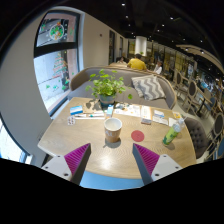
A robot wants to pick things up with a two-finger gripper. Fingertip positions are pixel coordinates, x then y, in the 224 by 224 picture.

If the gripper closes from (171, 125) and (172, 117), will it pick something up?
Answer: No

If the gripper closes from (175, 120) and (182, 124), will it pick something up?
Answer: Yes

